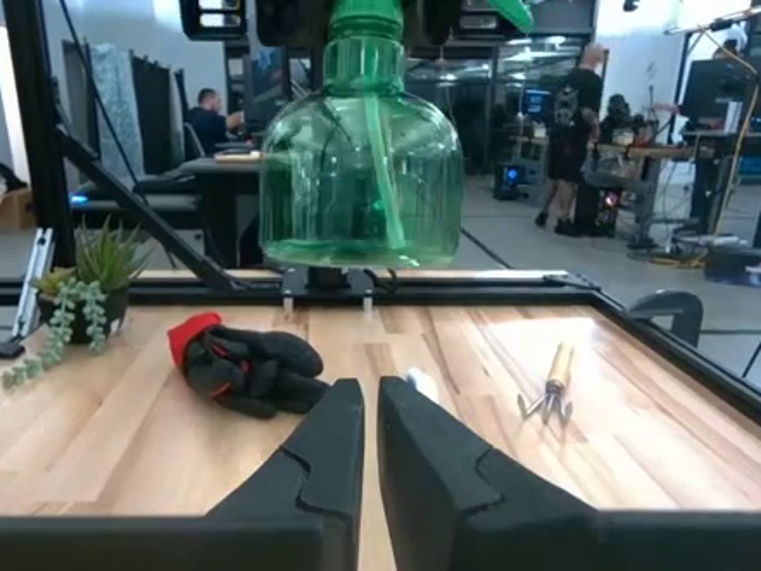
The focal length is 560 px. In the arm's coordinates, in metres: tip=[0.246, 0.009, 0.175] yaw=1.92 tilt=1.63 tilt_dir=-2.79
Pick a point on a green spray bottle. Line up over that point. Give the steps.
Green spray bottle: pixel (363, 164)
Going straight down, the gripper lands: below the picture
Error right in the picture ≈ 0.006 m
Error up in the picture ≈ 0.119 m
Picture right, in the arm's axes = (cos(yaw), sin(yaw)) = (cos(1.92), sin(1.92)) = (-0.342, 0.940)
Picture up, in the arm's axes = (-sin(yaw), cos(yaw)) = (-0.940, -0.342)
Move = error right × picture right + error up × picture up = 0.006 × (-0.342, 0.940) + 0.119 × (-0.940, -0.342) = (-0.114, -0.035) m
Target = tip + move = (0.246, 0.009) + (-0.114, -0.035) = (0.132, -0.026) m
Distance to move = √((-0.114)² + (-0.035)²) = 0.119 m
Lined up before the move (within 0.02 m)? 0.119 ≥ 0.02, so no
